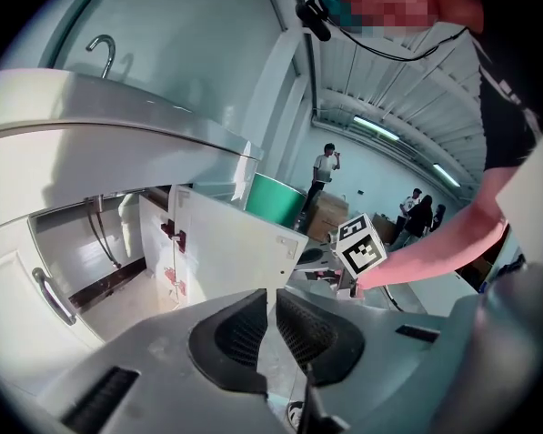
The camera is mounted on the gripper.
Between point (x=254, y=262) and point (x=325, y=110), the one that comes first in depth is point (x=254, y=262).
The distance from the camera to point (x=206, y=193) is 322 mm.
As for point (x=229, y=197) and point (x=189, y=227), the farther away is point (x=229, y=197).
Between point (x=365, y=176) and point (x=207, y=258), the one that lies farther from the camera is point (x=365, y=176).
